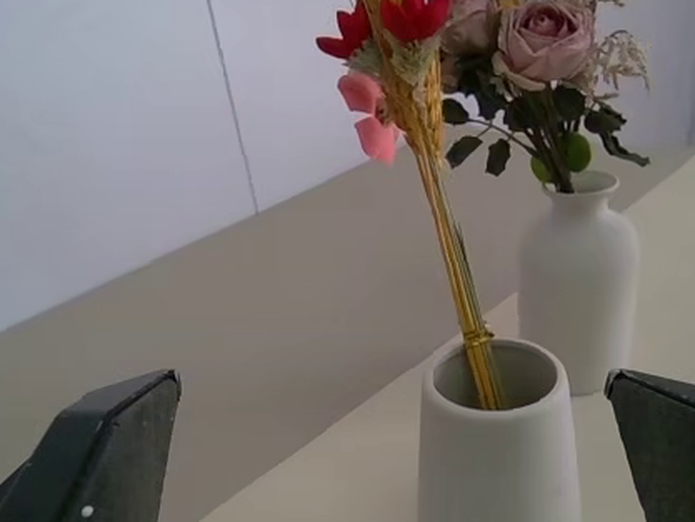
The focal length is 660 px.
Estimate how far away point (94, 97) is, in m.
0.67
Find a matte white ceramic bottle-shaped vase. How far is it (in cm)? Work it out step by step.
Location: (580, 250)
Edges: (521, 280), (635, 285)
Size in the image = sqrt((635 - 521)**2 + (285 - 280)**2) = 114 px
Actual size ~ 7.3 cm
Distance = focal length * actual size / size in the image = 660 * 7.3 / 114 = 42.3 cm
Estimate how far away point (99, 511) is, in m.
0.07
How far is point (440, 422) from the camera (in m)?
0.25
